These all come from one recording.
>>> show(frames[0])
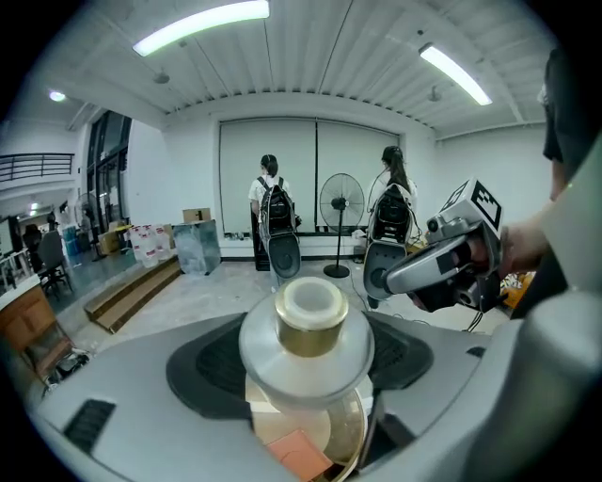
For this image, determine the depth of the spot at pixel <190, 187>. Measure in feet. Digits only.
7.0

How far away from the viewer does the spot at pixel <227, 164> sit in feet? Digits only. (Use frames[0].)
7.6

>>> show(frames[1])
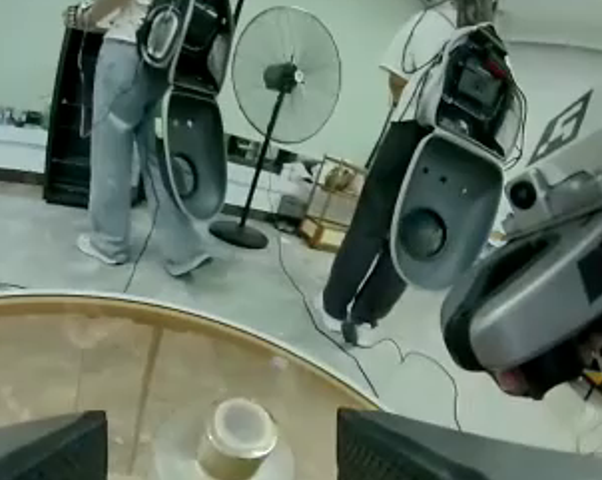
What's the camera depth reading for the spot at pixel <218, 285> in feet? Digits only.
4.5

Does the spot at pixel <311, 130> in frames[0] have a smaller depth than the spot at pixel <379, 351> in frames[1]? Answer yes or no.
No

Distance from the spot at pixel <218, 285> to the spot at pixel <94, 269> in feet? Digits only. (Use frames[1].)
1.9

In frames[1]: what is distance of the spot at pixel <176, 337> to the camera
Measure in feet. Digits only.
1.0

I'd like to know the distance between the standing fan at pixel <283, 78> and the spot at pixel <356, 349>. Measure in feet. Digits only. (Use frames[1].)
5.2

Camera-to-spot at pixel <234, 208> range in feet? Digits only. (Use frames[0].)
8.3

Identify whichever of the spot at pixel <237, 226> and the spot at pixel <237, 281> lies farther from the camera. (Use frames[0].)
spot at pixel <237, 226>

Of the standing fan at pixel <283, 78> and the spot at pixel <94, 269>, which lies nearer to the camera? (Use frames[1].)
spot at pixel <94, 269>

